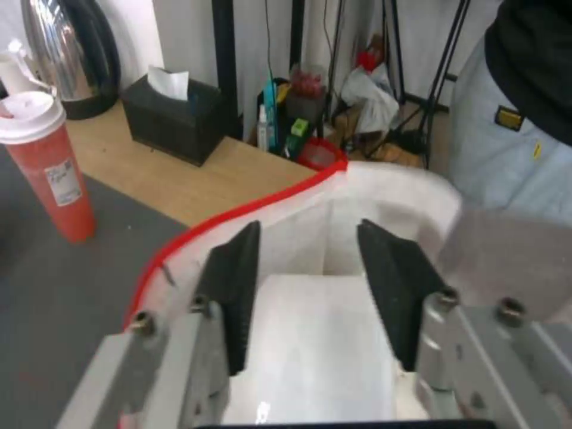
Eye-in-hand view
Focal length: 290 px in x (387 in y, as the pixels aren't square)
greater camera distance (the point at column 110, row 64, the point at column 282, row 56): The point at column 282, row 56
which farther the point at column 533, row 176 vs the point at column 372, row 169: The point at column 533, row 176
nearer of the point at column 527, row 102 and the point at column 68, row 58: The point at column 527, row 102
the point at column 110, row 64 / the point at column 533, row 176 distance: 99.5 cm
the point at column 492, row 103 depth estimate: 62.5 cm
